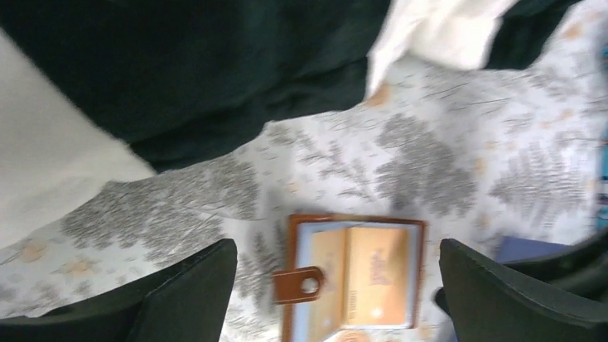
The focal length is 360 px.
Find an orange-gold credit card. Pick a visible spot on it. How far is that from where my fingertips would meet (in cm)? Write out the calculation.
Where the fingertips would meet: at (339, 241), depth: about 14.9 cm
Orange-gold credit card: at (378, 244), depth: about 31.1 cm
Forward = object depth - fingertip depth = 31.1 - 14.9 = 16.2 cm
Right of the fingertips: about 3.1 cm
Down from the fingertips: about 2.3 cm
Total distance = sqrt(forward^2 + right^2 + down^2) = sqrt(16.2^2 + 3.1^2 + 2.3^2) = 16.7 cm
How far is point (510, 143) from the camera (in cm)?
39.1
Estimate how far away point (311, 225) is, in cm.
28.9
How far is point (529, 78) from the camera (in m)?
0.40
